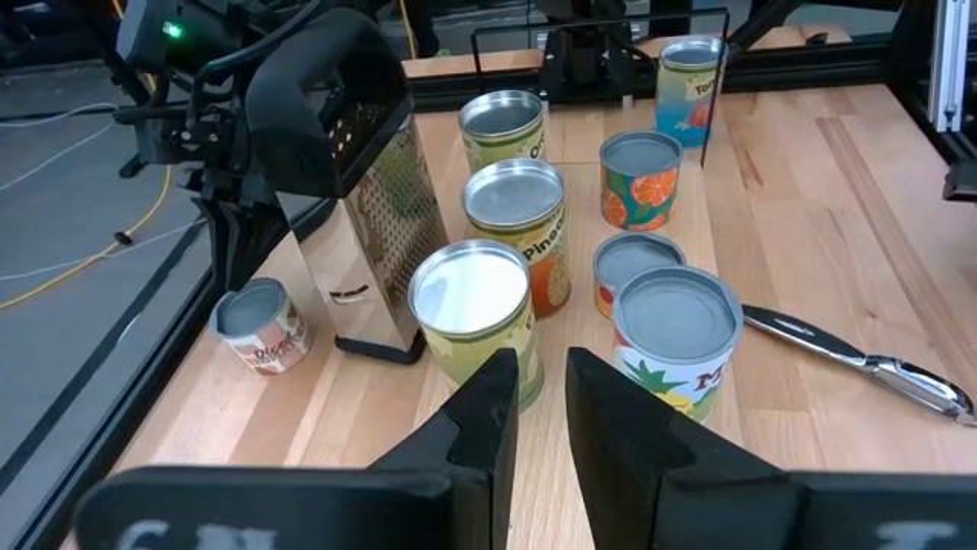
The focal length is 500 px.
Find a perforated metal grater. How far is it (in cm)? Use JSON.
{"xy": [316, 138], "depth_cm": 27.1}
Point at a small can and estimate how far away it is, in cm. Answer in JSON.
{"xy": [638, 153], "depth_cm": 39.7}
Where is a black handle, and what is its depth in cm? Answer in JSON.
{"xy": [338, 52], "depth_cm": 29.0}
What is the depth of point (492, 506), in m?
0.058
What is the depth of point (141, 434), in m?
0.410
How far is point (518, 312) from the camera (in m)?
0.261
